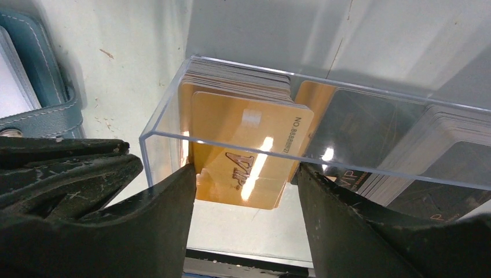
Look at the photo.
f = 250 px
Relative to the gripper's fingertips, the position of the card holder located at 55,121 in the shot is higher.
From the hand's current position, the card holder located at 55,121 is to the left.
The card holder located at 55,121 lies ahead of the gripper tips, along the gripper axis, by 1.4 cm.
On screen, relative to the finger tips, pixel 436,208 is lower.
